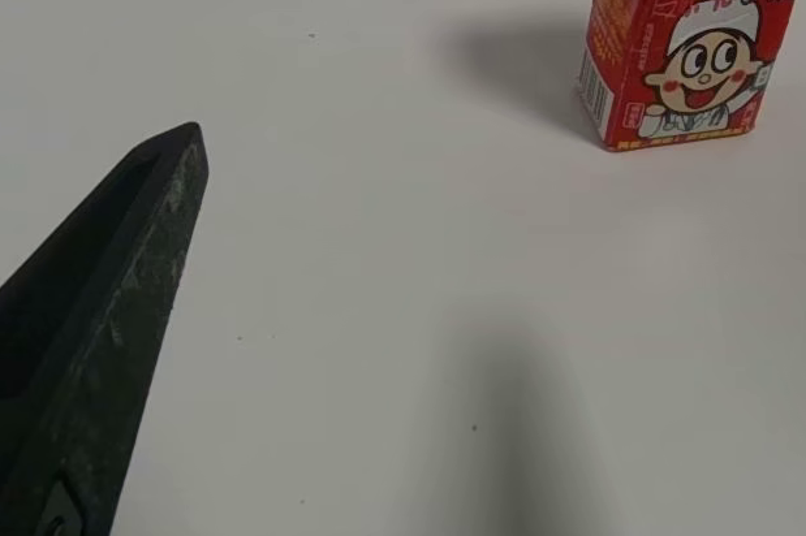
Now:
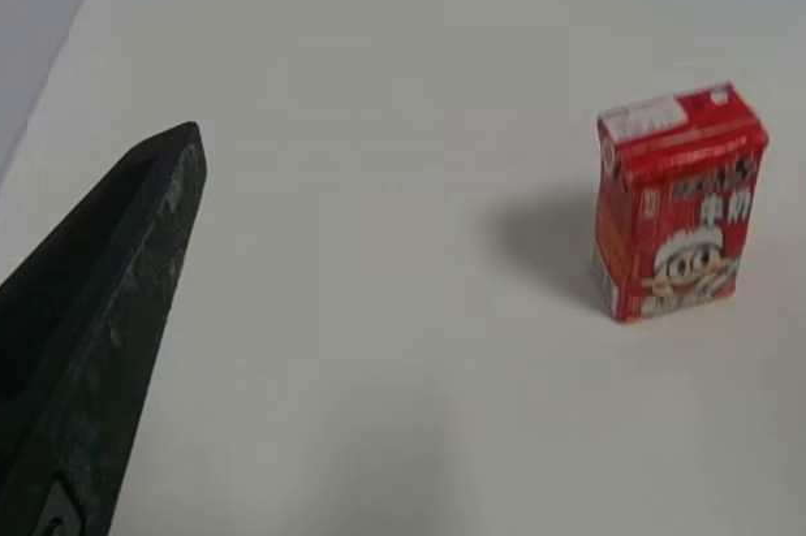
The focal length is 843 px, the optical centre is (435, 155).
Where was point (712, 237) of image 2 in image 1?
[746, 20]
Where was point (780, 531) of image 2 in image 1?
out of view
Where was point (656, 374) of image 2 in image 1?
[654, 208]
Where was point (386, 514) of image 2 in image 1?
[278, 342]
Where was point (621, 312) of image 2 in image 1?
[613, 135]
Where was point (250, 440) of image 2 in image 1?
hidden
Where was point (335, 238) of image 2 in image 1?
[256, 42]
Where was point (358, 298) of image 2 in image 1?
[276, 103]
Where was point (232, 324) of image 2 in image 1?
[107, 119]
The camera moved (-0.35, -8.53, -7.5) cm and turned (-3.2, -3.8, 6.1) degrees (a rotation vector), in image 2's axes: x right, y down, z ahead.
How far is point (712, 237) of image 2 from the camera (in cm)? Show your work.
In image 1: (746, 20)
Lens distortion: small
With the camera's turn undone = (746, 20) rotated by (3.2, 3.8, -6.1) degrees = (796, -70)
Shift in y = -70 - 237 = -307 px
Pixels from centre = -70 - 155 = -225 px
Depth = (focal length * move down - pixels from centre * move ahead) / shift = (843 * (-8.53) - (-225) * (-7.5)) / (-307) = (-7190.79 - 1687.5) / (-307) = -8878.29 / (-307) = 28.9 cm
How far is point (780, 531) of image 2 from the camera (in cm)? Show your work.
In image 1: out of view, so can't triangulate
Depth ≈ 26.6 cm
